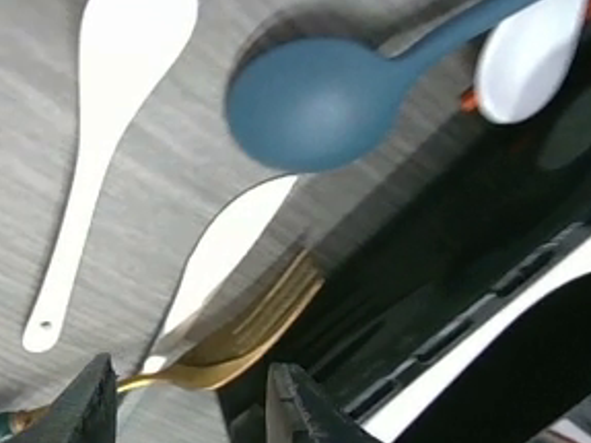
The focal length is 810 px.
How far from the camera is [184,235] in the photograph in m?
0.234

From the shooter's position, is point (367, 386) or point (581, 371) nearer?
point (367, 386)

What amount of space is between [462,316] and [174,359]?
97mm

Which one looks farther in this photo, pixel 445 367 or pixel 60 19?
pixel 445 367

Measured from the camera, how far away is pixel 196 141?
0.217 m

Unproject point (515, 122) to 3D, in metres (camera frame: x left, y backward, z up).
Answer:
(-0.062, -0.237, 0.027)

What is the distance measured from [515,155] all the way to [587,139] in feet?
0.069

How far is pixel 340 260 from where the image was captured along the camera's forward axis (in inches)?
10.19

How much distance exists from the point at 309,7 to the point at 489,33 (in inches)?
2.07

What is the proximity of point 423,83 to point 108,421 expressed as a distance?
14.3cm

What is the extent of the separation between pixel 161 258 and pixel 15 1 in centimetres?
8.6

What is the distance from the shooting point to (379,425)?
23.3 cm

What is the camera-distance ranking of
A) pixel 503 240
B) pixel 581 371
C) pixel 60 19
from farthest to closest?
pixel 581 371 > pixel 503 240 > pixel 60 19

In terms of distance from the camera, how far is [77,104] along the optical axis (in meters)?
0.200

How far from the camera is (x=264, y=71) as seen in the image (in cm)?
20.2

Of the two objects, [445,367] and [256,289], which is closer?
[445,367]

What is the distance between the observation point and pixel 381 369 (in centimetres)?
22.0

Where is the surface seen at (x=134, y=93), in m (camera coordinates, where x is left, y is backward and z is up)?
(0.039, -0.197, 0.031)

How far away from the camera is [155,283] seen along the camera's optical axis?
24.2 cm

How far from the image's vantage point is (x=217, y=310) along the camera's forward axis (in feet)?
0.838

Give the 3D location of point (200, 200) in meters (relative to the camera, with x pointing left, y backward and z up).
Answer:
(0.027, -0.229, 0.006)

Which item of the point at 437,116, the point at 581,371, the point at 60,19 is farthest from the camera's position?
the point at 581,371

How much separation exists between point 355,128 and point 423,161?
40 millimetres
